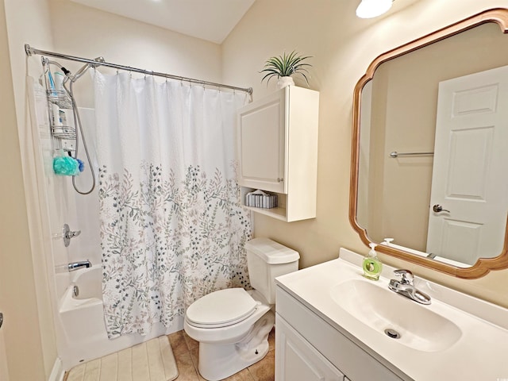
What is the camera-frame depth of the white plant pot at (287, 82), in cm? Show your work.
Opposite edges: (277, 83), (294, 83)
Physical size across the line of sight: about 10.2 cm
Size in the image = 294 - 277 = 17 px
Focal length: about 230 px
Depth = focal length * physical size / size in the image = 230 * 10.2 / 17 = 138.0 cm
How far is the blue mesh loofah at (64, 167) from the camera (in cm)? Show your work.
Opposite edges: (52, 166), (79, 166)
Physical size across the line of sight: about 19.8 cm
Size in the image = 79 - 52 = 27 px
Depth = focal length * physical size / size in the image = 230 * 19.8 / 27 = 168.7 cm
